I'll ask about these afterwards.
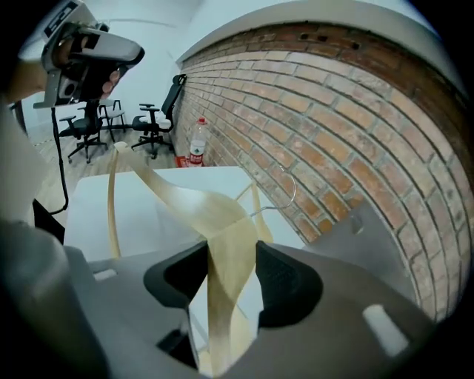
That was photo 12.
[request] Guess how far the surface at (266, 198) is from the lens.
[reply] Depth: 432 mm.
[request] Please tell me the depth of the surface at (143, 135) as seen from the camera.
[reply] Its depth is about 1585 mm.
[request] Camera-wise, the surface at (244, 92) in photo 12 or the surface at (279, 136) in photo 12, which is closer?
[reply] The surface at (279, 136) in photo 12 is closer to the camera.
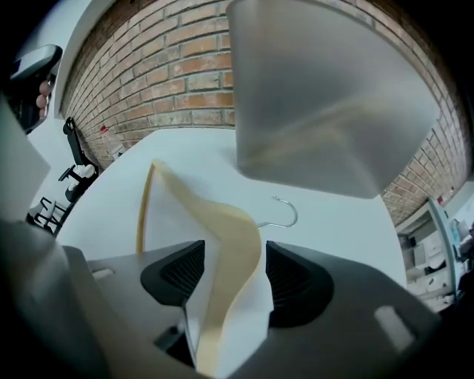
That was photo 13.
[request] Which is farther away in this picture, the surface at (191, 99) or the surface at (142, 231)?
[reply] The surface at (191, 99) is further.
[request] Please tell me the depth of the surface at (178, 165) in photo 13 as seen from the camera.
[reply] Approximately 244 mm.
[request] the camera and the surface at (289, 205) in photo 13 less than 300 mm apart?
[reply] Yep.
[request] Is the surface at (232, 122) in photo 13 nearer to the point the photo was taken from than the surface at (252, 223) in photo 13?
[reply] Nope.
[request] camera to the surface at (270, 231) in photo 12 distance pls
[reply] The surface at (270, 231) in photo 12 sits about 314 mm away.
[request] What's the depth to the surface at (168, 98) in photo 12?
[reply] The depth is 1173 mm.
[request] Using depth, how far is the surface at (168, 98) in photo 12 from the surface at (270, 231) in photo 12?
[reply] My estimate is 1893 mm.
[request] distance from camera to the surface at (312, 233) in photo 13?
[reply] 135 mm.
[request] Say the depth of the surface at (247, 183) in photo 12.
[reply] It's 456 mm away.
